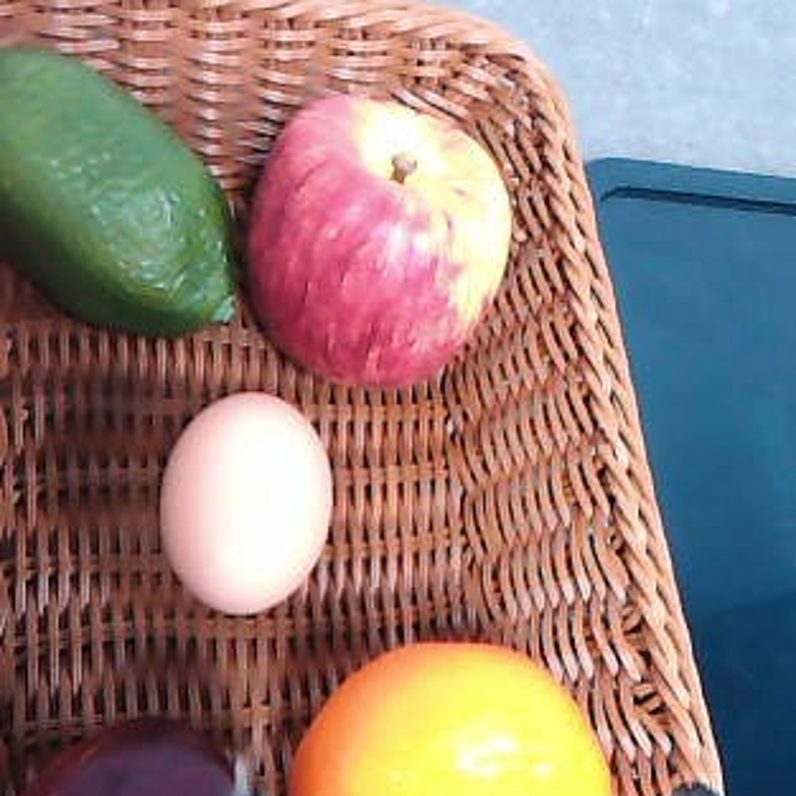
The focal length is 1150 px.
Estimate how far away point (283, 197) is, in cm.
29.6
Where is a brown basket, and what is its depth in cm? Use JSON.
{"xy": [3, 609], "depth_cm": 29.2}
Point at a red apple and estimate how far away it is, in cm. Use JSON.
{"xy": [382, 209], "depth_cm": 29.0}
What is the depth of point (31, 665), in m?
0.29
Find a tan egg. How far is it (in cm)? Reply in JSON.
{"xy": [247, 494], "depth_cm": 28.6}
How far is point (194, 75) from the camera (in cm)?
33.0
